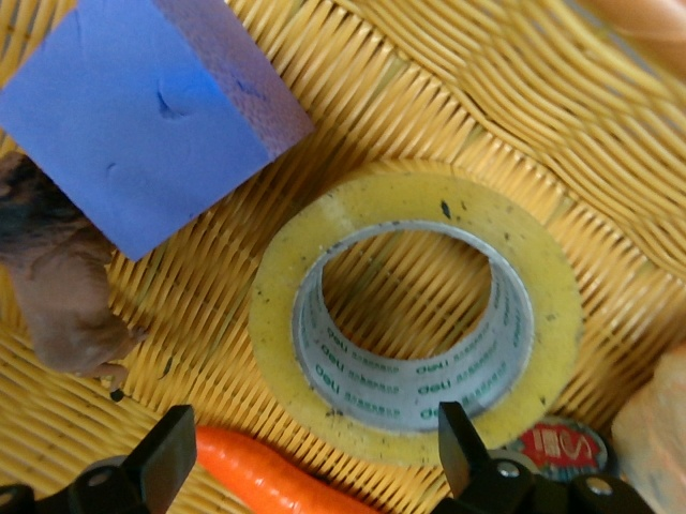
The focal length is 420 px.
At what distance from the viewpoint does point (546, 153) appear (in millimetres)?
156

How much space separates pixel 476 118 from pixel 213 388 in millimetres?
179

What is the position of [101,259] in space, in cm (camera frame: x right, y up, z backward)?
(-9.4, 0.0, -15.8)

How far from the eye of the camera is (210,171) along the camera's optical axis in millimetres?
115

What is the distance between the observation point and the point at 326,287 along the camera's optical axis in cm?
19.2

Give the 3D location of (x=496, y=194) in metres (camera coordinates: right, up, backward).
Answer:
(0.045, 0.019, -0.124)

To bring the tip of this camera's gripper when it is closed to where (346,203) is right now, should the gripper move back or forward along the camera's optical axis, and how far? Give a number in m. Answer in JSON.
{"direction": "back", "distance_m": 0.035}

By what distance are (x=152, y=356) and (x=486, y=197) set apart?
0.583 feet

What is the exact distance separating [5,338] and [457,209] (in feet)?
0.74

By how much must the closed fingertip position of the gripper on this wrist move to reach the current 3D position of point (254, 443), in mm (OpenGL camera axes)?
(-36, -36, -50)

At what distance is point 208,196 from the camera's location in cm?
11.8

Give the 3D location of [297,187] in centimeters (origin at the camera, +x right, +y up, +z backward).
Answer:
(-2.0, 3.0, -17.7)

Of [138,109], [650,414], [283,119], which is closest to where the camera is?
[138,109]

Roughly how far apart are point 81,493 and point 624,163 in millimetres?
180

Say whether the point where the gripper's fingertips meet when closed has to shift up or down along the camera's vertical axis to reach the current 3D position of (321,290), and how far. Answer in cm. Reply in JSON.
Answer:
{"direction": "up", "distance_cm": 4.6}

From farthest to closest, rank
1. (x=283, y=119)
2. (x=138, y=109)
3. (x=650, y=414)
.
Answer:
(x=650, y=414) > (x=283, y=119) > (x=138, y=109)

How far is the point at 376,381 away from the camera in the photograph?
0.18 metres

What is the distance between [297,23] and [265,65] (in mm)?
23

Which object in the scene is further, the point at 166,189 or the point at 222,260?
the point at 222,260

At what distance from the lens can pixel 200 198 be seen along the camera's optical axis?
119 millimetres

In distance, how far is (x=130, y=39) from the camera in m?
0.10

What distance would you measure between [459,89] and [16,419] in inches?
9.53

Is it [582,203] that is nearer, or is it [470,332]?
[582,203]

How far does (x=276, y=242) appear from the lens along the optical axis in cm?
13.5

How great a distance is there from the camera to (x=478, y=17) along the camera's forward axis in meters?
0.12

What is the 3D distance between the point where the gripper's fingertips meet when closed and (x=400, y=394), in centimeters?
3.6

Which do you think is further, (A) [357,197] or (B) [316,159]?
(B) [316,159]
